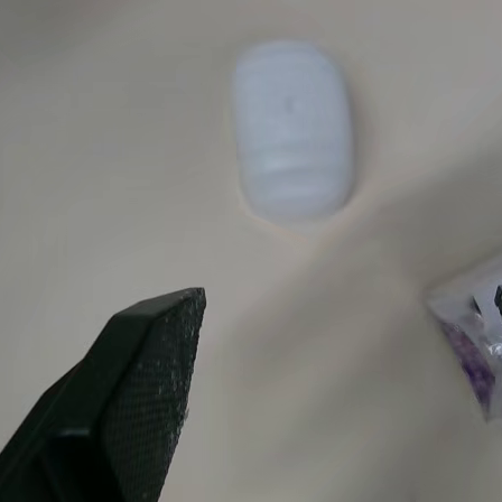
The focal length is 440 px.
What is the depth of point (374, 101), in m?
0.20
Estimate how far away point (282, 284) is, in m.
0.18
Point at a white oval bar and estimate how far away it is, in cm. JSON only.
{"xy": [293, 129], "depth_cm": 17.1}
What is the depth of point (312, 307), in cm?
18.5
